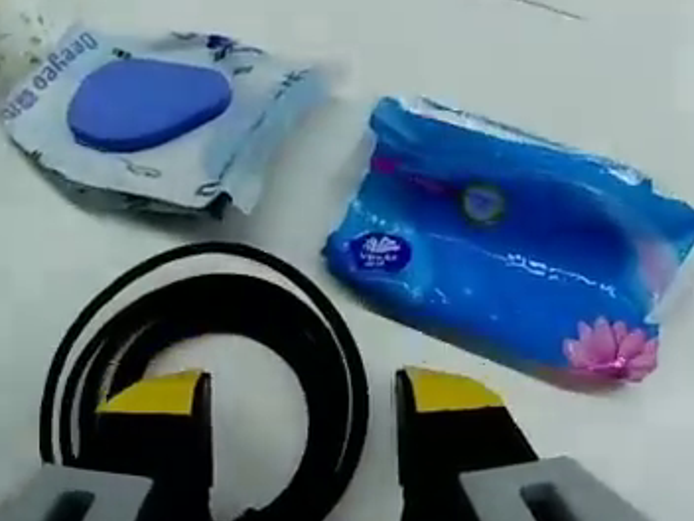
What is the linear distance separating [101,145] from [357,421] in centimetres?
17.1

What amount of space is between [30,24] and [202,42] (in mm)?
138

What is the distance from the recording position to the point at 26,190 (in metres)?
0.177

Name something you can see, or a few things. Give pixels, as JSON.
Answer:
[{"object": "table", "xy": [651, 28]}]

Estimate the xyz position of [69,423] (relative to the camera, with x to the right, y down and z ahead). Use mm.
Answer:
(-94, 62, 116)

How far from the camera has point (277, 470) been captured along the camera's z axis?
119 millimetres

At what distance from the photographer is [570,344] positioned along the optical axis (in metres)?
0.122

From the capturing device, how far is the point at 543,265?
5.19 inches

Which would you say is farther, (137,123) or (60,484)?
(137,123)

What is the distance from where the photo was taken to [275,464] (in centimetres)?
12.0

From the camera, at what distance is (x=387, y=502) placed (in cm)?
11.3

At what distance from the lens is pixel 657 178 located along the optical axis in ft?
0.553

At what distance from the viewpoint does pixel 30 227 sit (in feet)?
0.541

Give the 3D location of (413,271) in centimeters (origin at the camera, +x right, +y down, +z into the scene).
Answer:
(2.2, 0.4, 13.8)

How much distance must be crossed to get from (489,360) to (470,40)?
19.3 centimetres

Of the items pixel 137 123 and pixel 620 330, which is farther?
pixel 137 123

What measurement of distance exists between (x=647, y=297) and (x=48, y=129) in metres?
0.299

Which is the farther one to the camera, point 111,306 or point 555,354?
point 111,306
